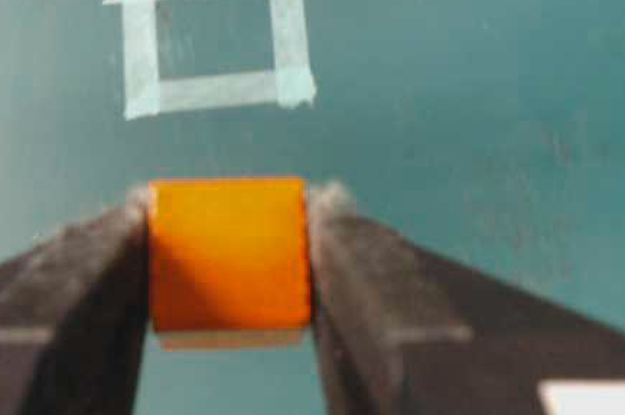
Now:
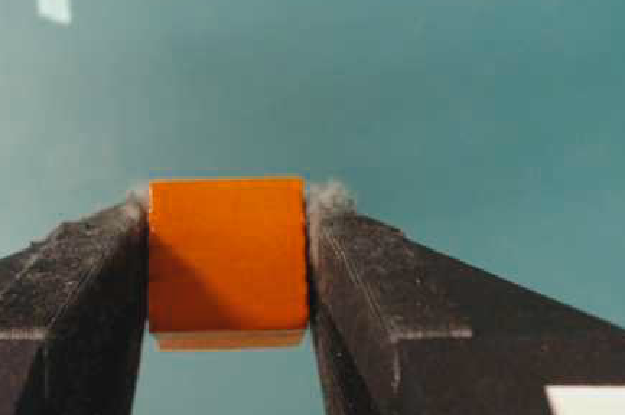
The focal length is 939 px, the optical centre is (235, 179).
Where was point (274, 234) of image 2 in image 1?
moved
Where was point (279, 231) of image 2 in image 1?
moved
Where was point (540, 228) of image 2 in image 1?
out of view
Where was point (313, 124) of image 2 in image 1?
out of view
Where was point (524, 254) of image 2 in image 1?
out of view
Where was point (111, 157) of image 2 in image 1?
out of view
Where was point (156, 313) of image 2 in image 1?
on the gripper
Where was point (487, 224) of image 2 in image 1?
out of view
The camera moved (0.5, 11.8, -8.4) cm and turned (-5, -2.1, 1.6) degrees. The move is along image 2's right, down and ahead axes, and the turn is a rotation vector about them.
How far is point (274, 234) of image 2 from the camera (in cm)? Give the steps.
In image 1: it moved, so can't triangulate
Depth ≈ 15.5 cm
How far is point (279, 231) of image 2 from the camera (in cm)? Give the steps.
In image 1: it moved, so can't triangulate
Depth ≈ 15.5 cm
